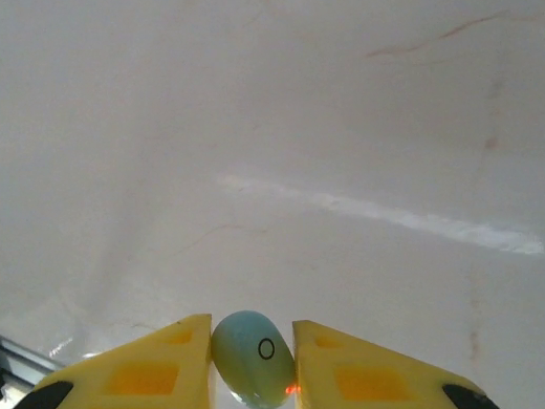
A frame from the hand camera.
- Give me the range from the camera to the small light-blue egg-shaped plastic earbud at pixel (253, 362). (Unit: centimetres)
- approx. 8.2 cm
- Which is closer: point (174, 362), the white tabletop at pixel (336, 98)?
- point (174, 362)
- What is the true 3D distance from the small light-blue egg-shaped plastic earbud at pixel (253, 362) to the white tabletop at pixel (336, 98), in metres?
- approx. 0.088 m
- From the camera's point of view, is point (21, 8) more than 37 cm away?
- no
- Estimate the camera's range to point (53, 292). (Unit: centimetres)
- approx. 25.1 cm
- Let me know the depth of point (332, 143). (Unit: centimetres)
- approx. 14.2 cm
